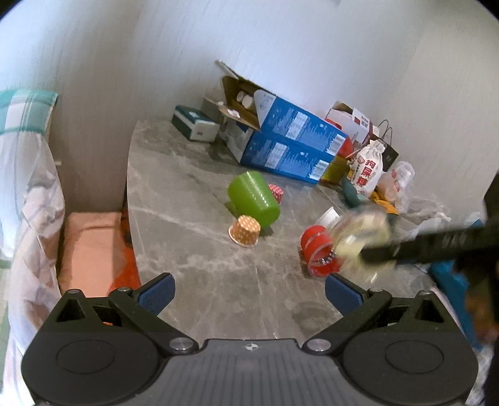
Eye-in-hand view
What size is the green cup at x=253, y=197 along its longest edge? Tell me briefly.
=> Somewhere around 4.1 inches.
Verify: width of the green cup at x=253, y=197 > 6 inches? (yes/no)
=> no
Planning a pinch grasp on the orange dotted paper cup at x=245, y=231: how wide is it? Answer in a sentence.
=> I'd put it at 1.8 inches.
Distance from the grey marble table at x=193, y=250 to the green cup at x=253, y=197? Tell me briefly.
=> Best guess: 5.3 inches.
